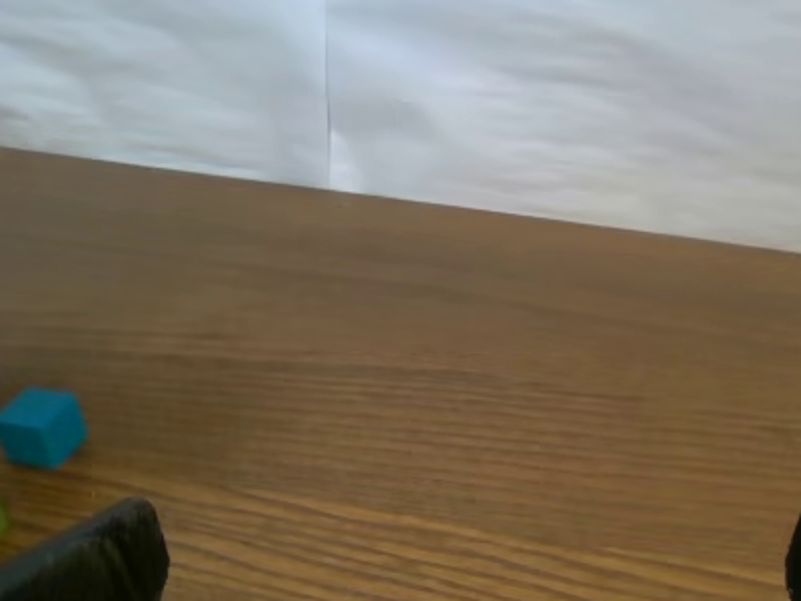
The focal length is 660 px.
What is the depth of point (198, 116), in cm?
62.8
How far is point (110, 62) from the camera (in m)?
0.612
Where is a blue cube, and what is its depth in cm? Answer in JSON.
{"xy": [40, 426], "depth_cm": 31.2}
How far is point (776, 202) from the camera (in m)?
0.589
